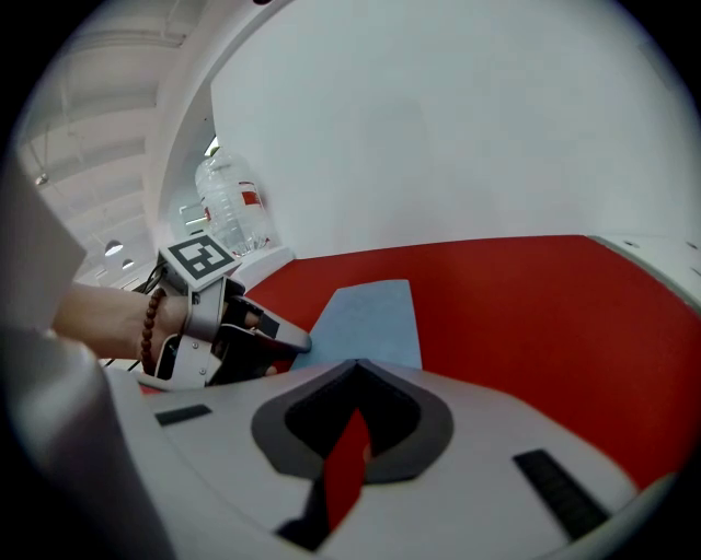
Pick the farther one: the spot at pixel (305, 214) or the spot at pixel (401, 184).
The spot at pixel (305, 214)
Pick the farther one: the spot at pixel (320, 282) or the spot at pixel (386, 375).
The spot at pixel (320, 282)
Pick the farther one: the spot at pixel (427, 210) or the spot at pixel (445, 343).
The spot at pixel (427, 210)
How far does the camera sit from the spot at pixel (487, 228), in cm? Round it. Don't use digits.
Forty-one centimetres
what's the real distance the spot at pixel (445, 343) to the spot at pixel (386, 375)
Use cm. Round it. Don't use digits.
Thirteen centimetres
